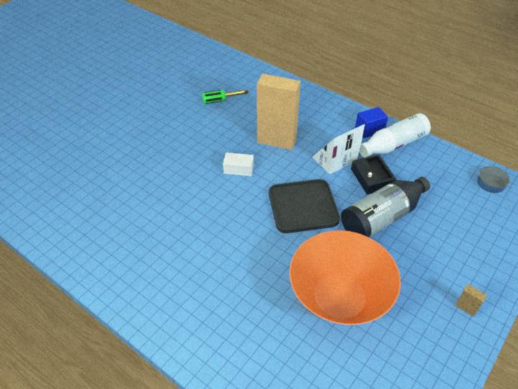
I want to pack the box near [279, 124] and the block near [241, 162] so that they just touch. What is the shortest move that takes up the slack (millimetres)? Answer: approximately 68 millimeters
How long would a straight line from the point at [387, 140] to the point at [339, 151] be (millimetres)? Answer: approximately 117 millimeters
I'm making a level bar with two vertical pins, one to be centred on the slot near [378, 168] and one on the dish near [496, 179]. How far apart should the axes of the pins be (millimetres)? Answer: approximately 234 millimeters
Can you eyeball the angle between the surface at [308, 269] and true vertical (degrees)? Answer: approximately 34°
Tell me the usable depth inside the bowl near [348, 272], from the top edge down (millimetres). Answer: approximately 66 millimeters
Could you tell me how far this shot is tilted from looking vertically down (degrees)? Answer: approximately 42°
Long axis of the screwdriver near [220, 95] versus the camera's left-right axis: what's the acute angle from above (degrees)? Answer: approximately 13°
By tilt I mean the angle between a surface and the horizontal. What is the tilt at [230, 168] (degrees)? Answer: approximately 90°
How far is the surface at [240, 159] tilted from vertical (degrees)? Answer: approximately 90°
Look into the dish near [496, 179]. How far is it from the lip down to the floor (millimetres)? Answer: approximately 17 millimeters
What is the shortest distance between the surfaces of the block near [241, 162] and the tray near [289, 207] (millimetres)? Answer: approximately 55 millimeters
